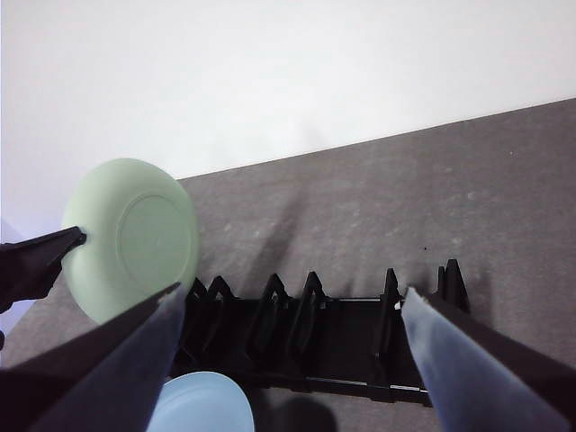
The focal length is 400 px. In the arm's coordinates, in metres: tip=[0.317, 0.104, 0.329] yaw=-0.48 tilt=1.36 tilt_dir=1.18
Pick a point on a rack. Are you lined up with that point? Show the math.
Rack: at (333, 338)
Going straight down, the gripper lands: below the picture
Error right in the picture ≈ -0.061 m
Error up in the picture ≈ 0.219 m
Picture right, in the arm's axes = (cos(yaw), sin(yaw)) = (cos(-0.48), sin(-0.48)) = (0.887, -0.462)
Picture up, in the arm's axes = (-sin(yaw), cos(yaw)) = (0.462, 0.887)
Move = error right × picture right + error up × picture up = -0.061 × (0.887, -0.462) + 0.219 × (0.462, 0.887) = (0.047, 0.222) m
Target = tip + move = (0.317, 0.104) + (0.047, 0.222) = (0.364, 0.326) m
Distance to move = √(0.047² + 0.222²) = 0.227 m
Lined up (within 0.02 m)? 0.227 ≥ 0.02, so no
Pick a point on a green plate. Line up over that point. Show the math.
Green plate: at (136, 235)
Going straight down, the gripper lands: below the picture
Error right in the picture ≈ -0.213 m
Error up in the picture ≈ 0.244 m
Picture right, in the arm's axes = (cos(yaw), sin(yaw)) = (cos(-0.48), sin(-0.48)) = (0.887, -0.462)
Picture up, in the arm's axes = (-sin(yaw), cos(yaw)) = (0.462, 0.887)
Move = error right × picture right + error up × picture up = -0.213 × (0.887, -0.462) + 0.244 × (0.462, 0.887) = (-0.076, 0.315) m
Target = tip + move = (0.317, 0.104) + (-0.076, 0.315) = (0.241, 0.419) m
Distance to move = √((-0.076)² + 0.315²) = 0.324 m
Lined up to begin with (within 0.02 m)? 0.324 ≥ 0.02, so no
